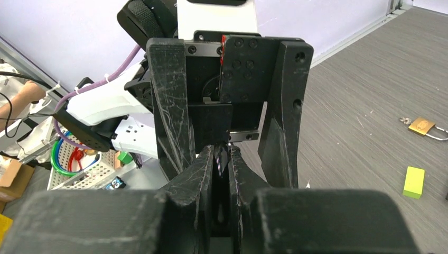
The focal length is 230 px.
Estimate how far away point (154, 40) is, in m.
0.135
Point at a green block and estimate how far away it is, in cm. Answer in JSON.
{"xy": [125, 157], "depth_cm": 75.6}
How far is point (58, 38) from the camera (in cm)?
50.1
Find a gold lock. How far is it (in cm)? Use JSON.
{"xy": [420, 126], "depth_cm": 47.2}
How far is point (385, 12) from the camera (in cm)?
79.8
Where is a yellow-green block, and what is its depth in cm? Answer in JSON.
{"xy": [412, 190], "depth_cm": 40.1}
